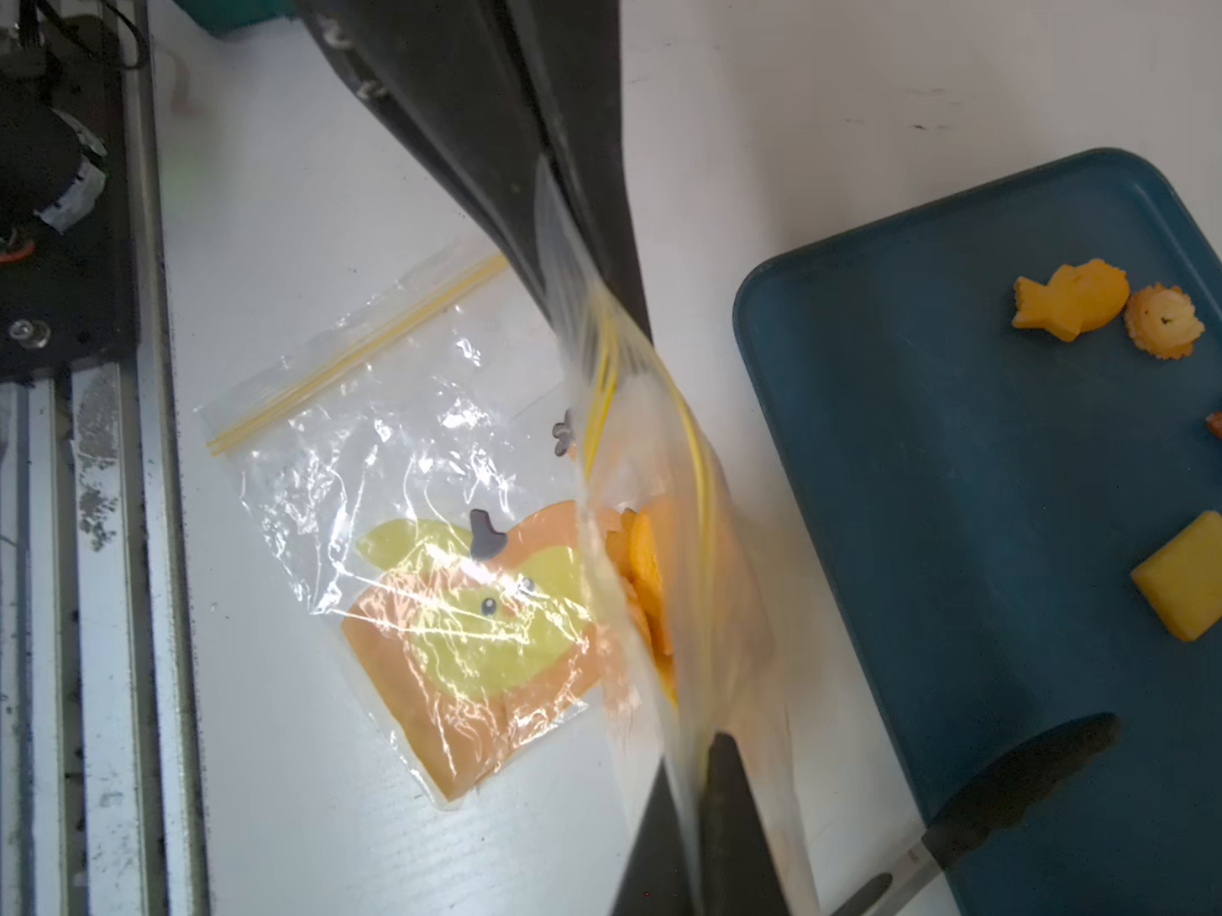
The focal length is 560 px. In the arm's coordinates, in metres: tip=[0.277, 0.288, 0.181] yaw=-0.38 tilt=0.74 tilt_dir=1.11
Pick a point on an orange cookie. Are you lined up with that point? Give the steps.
Orange cookie: at (1161, 320)
Where the gripper would land if it went straight down: (663, 679)
Error right in the image ≈ 0.262 m
Error up in the image ≈ 0.171 m
Image right, in the arm's axes = (cos(yaw), sin(yaw)) = (cos(-0.38), sin(-0.38)) = (0.929, -0.371)
Image up, in the arm's axes = (-sin(yaw), cos(yaw)) = (0.371, 0.929)
Move = error right × image right + error up × image up = 0.262 × (0.929, -0.371) + 0.171 × (0.371, 0.929) = (0.307, 0.062) m
Target = tip + move = (0.277, 0.288) + (0.307, 0.062) = (0.584, 0.350) m
Distance to move = √(0.307² + 0.062²) = 0.313 m
Lined up (within 0.02 m)? 0.313 ≥ 0.02, so no
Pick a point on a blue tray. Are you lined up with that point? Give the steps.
Blue tray: at (999, 463)
Where the gripper would land if it went straight down: (663, 679)
Error right in the image ≈ 0.167 m
Error up in the image ≈ 0.096 m
Image right, in the arm's axes = (cos(yaw), sin(yaw)) = (cos(-0.38), sin(-0.38)) = (0.929, -0.371)
Image up, in the arm's axes = (-sin(yaw), cos(yaw)) = (0.371, 0.929)
Move = error right × image right + error up × image up = 0.167 × (0.929, -0.371) + 0.096 × (0.371, 0.929) = (0.191, 0.027) m
Target = tip + move = (0.277, 0.288) + (0.191, 0.027) = (0.468, 0.315) m
Distance to move = √(0.191² + 0.027²) = 0.193 m
Lined up (within 0.02 m)? 0.193 ≥ 0.02, so no
